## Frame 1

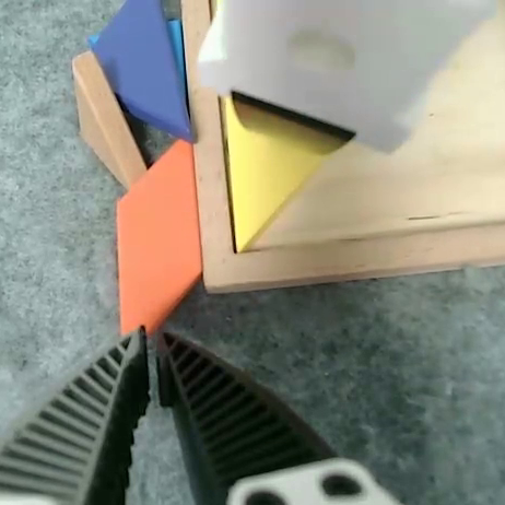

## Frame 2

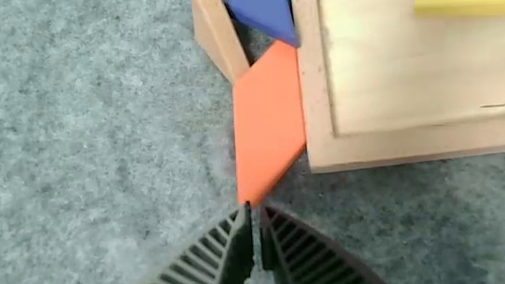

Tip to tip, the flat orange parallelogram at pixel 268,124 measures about 0.05 metres.
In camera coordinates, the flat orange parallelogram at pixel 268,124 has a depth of 0.14 metres.
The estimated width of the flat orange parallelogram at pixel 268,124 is 0.02 metres.
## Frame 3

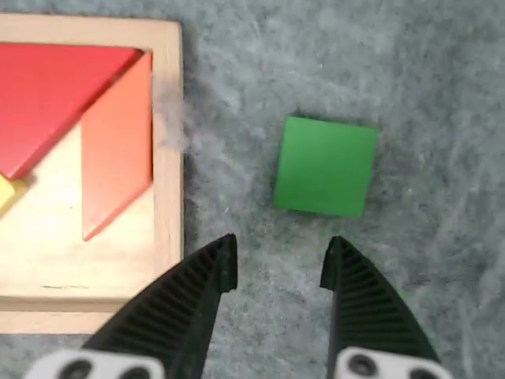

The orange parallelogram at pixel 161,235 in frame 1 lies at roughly 0.14 metres from the camera.
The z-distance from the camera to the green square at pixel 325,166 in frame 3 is 0.15 metres.
